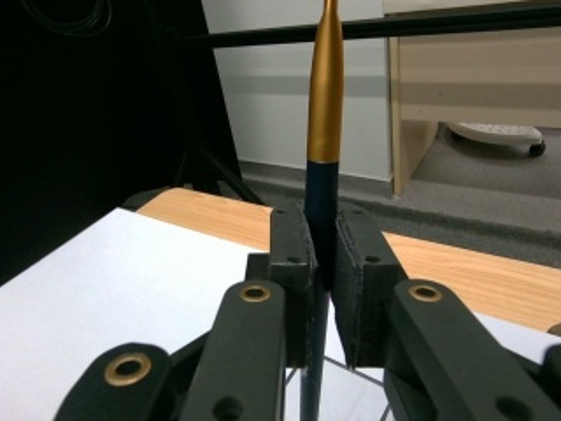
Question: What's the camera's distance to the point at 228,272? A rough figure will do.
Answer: 39 centimeters

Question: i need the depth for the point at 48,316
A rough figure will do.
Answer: 39 centimeters

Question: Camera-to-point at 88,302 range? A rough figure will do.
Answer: 39 centimeters

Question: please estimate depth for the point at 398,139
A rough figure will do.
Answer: 137 centimeters

